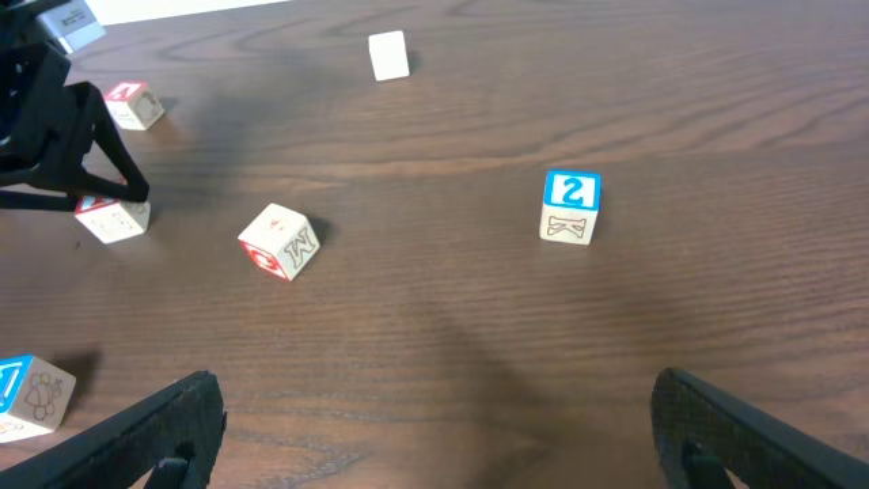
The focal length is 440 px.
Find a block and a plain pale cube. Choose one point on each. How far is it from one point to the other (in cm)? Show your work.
Block: pixel (279, 238), depth ≈ 25.2 cm
Plain pale cube: pixel (387, 48), depth ≈ 38.6 cm
Gap in the image plane ≈ 17.5 cm
Depth gap = 38.6 − 25.2 = 13.4 cm
Total distance = √(gap in the image plane² + depth gap²) = √(17.5² + 13.4²) = 22.0 cm
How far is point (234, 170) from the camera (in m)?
0.34
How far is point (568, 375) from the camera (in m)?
0.21
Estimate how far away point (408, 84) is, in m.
0.39
